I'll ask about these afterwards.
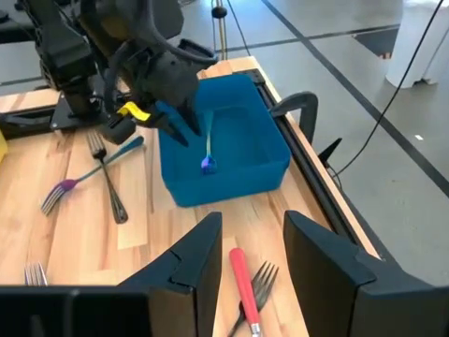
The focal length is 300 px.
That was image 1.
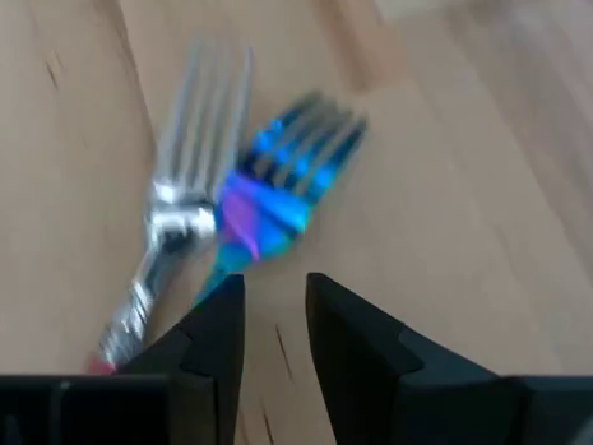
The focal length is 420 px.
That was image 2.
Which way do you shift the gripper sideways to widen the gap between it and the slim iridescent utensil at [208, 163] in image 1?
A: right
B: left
A
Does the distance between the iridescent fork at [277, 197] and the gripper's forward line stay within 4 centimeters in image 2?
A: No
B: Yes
B
